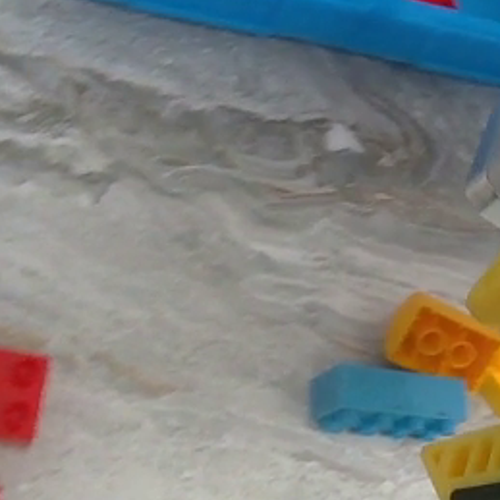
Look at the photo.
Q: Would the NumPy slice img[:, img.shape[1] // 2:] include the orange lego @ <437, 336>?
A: yes
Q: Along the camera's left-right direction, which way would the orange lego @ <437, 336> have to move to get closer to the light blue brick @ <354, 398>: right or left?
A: left
